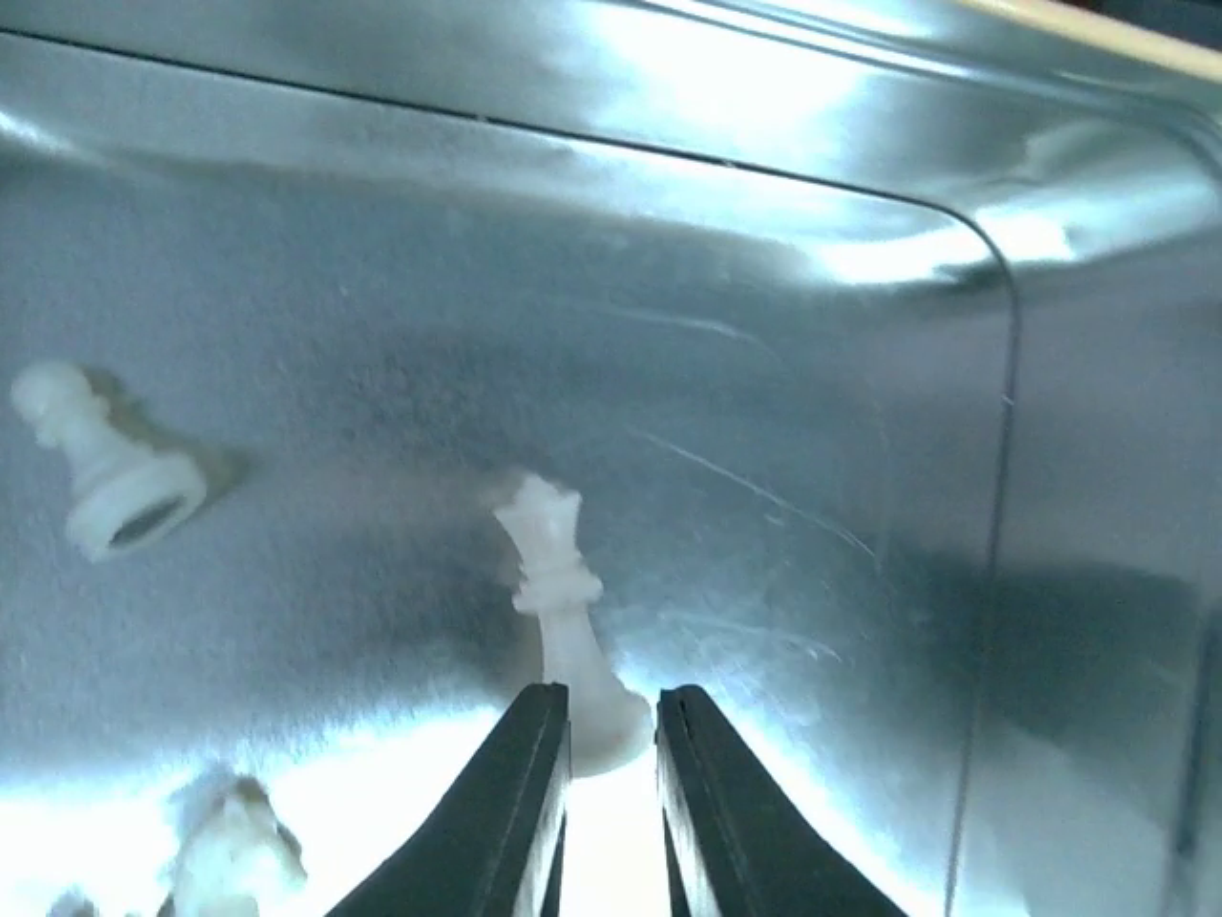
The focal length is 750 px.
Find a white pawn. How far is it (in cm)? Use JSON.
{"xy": [134, 491], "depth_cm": 10.0}
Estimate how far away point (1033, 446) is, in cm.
12.1
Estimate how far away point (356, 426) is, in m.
0.107
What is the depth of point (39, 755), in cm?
10.0
